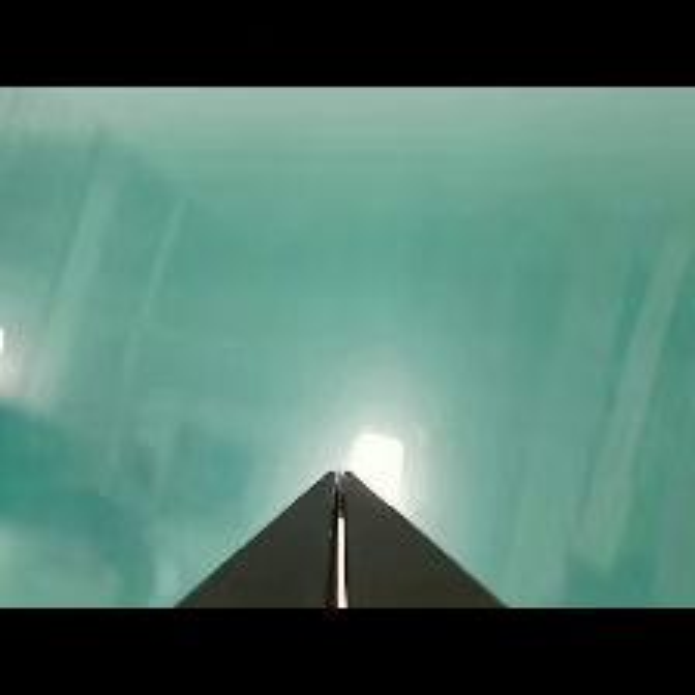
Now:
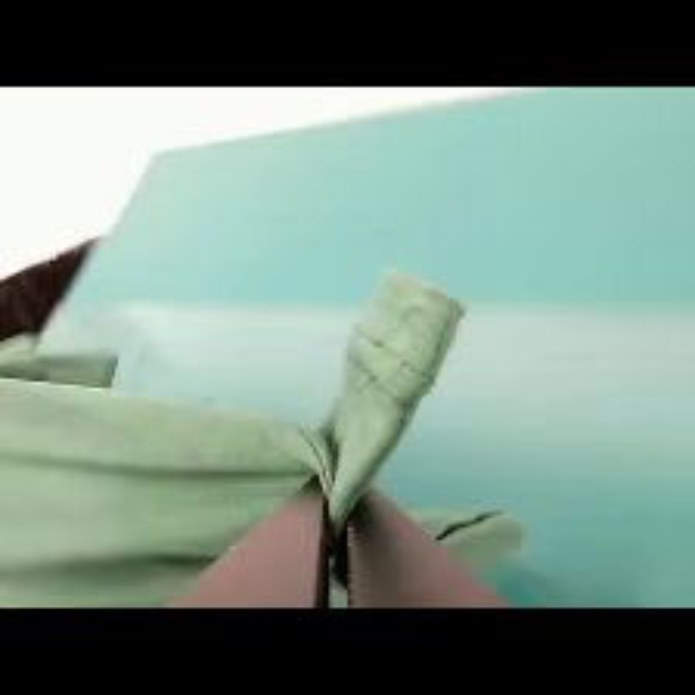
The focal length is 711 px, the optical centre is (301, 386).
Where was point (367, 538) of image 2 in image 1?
on the gripper
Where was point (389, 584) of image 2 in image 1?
on the gripper
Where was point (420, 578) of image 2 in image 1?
on the gripper
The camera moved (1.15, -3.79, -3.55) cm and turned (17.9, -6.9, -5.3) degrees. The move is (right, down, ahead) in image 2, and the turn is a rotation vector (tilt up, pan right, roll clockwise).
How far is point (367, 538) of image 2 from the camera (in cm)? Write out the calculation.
In image 1: it moves with the camera, so can't triangulate
Estimated depth: about 12.9 cm
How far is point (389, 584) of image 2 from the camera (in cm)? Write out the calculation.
In image 1: it moves with the camera, so can't triangulate
Estimated depth: about 11.0 cm
